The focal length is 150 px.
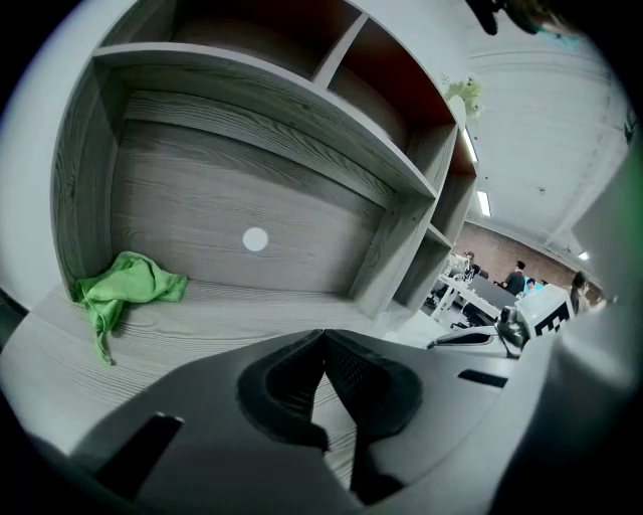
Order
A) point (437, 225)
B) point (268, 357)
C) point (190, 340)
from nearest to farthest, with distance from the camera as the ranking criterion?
point (268, 357), point (190, 340), point (437, 225)

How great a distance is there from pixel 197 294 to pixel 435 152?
0.600 meters

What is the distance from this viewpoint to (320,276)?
39.5cm

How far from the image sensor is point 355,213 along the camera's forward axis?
1.181 feet

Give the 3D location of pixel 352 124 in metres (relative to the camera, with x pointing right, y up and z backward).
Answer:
(0.038, 0.171, -0.154)

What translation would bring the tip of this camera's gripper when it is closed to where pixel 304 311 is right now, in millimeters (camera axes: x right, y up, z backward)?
(-45, -61, -208)

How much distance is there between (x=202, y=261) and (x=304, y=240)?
0.712 ft

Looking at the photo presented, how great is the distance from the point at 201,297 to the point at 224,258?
0.285 ft

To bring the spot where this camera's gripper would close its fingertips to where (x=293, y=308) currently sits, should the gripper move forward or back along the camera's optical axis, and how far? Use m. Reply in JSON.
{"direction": "forward", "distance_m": 0.205}

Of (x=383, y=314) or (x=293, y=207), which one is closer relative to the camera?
(x=293, y=207)

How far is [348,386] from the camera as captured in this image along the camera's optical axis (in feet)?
0.227

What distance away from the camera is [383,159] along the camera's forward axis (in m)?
0.219

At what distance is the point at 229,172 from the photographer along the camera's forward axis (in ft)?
0.706

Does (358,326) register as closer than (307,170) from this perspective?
No

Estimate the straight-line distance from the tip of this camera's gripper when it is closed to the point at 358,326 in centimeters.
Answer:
25.3

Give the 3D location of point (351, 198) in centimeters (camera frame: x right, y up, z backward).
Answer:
(6.8, 14.1, -33.7)

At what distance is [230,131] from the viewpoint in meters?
0.175

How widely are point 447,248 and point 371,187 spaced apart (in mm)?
357

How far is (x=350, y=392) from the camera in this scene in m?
0.067

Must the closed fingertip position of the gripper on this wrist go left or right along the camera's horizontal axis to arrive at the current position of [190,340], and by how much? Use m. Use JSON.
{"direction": "left", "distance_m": 0.187}

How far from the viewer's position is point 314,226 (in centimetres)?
33.0

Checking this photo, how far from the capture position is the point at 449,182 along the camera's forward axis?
0.431 meters

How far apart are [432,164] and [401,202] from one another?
0.401ft

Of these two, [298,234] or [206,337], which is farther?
[298,234]

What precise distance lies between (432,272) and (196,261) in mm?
678

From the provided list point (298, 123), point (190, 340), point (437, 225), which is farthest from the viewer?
point (437, 225)

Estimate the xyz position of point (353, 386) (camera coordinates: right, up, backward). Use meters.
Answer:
(0.017, -0.069, -0.066)
